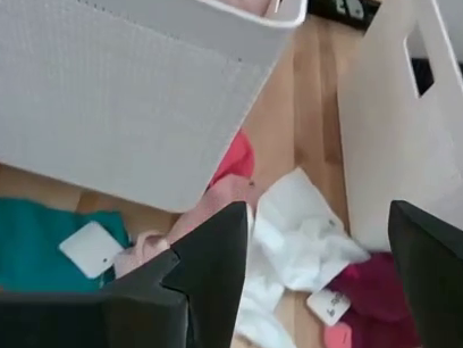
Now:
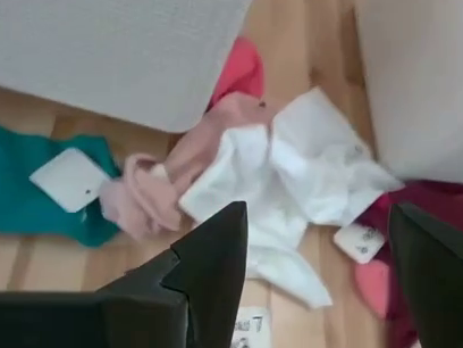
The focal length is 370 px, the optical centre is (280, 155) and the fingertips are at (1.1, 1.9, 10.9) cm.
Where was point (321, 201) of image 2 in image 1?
[296, 270]
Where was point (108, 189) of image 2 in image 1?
[121, 259]
